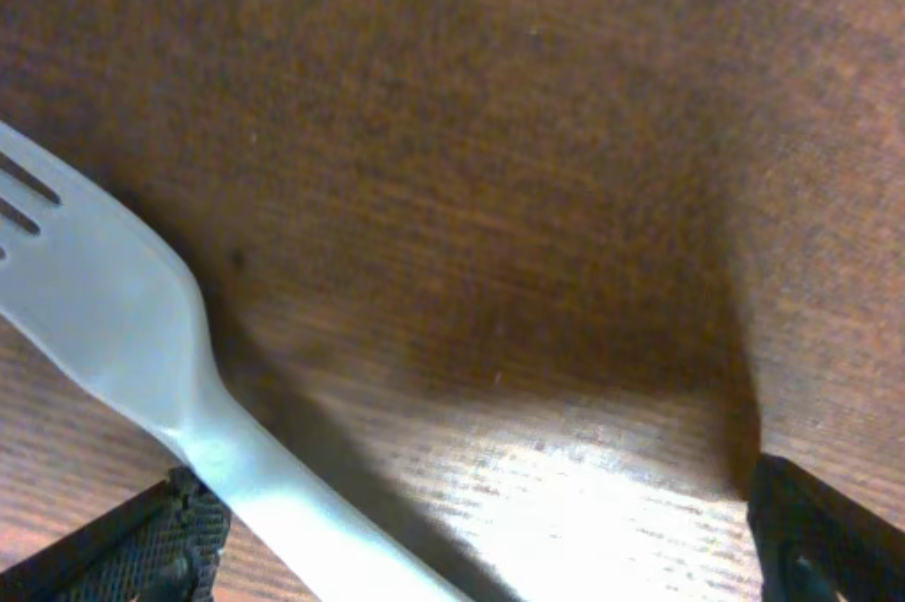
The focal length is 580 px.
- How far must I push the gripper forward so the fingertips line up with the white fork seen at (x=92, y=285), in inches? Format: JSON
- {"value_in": 0.2}
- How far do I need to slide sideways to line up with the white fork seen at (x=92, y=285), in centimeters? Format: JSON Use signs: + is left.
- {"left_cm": 5.7}
